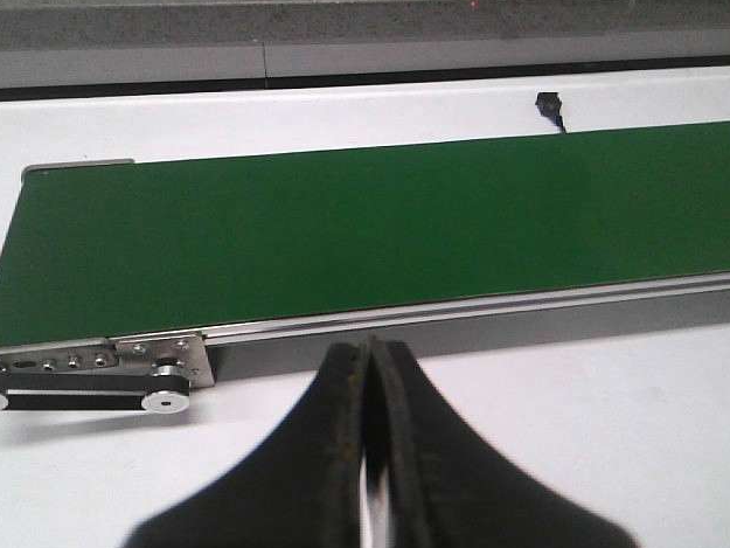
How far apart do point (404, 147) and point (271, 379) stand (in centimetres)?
20.1

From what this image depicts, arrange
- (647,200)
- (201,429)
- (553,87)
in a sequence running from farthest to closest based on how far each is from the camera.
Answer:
(553,87) > (647,200) > (201,429)

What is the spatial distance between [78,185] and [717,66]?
0.680m

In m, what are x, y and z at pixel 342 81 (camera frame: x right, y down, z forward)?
(-0.024, -0.206, 0.604)

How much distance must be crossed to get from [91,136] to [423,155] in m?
0.321

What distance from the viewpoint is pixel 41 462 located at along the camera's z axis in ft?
1.188

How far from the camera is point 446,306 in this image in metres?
0.364

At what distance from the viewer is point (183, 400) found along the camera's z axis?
1.156 feet

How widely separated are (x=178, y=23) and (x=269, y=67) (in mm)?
95

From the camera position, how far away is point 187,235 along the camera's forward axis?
386 mm

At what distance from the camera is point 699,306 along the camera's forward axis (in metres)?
0.450

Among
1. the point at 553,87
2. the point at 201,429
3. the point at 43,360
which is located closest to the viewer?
the point at 43,360

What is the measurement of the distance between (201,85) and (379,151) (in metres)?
0.253

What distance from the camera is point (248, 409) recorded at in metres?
0.388

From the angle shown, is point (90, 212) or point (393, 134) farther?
point (393, 134)

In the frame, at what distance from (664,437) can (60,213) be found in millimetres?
431

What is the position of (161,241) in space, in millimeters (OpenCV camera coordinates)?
(-135, -22, 382)

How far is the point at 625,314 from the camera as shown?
44.3 cm

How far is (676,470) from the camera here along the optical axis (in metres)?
0.372

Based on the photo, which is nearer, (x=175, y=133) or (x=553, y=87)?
(x=175, y=133)

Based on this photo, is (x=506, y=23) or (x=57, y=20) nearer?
(x=57, y=20)

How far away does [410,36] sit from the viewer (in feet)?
1.843

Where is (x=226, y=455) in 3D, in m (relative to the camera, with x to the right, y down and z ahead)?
(-0.088, 0.114, 0.369)
